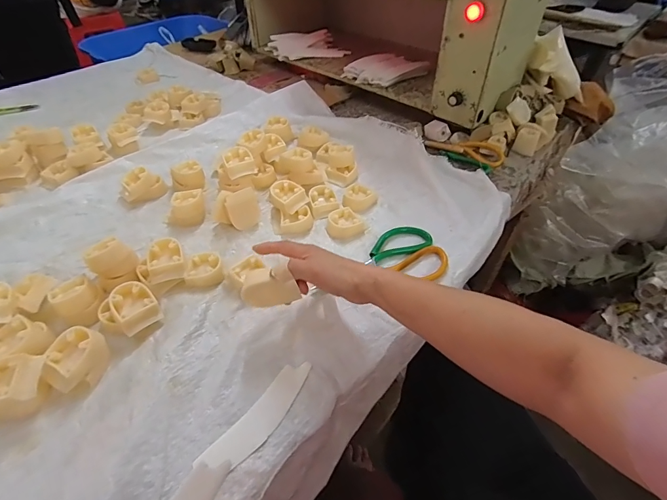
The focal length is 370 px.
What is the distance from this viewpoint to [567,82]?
77.1cm

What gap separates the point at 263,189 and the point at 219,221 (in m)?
0.117

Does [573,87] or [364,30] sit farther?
[364,30]

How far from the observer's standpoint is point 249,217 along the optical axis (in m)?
0.583

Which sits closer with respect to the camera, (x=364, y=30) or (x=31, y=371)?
(x=31, y=371)

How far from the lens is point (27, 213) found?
601 mm

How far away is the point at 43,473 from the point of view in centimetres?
35.6

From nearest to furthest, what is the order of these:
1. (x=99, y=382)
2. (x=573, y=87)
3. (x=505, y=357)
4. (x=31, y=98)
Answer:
(x=505, y=357) → (x=99, y=382) → (x=573, y=87) → (x=31, y=98)

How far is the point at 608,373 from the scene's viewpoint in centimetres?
26.4

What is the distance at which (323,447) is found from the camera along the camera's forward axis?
0.413 metres

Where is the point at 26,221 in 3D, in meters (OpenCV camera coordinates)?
(-0.500, -0.047, 0.591)

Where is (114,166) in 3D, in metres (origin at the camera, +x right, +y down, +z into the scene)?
(-0.411, -0.159, 0.678)

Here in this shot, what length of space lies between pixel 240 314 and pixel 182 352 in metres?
0.079

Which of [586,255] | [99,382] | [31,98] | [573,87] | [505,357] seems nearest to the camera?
[505,357]

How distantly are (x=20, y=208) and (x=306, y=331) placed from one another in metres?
0.538

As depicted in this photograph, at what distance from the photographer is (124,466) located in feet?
1.159

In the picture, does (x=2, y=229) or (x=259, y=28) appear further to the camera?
(x=259, y=28)

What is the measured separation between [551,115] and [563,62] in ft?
0.407

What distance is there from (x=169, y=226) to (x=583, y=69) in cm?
222.4

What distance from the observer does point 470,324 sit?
332mm

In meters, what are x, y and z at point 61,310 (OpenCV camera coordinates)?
(-0.334, 0.072, 0.456)

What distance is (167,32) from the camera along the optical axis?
1562 mm

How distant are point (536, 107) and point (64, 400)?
35.23 inches
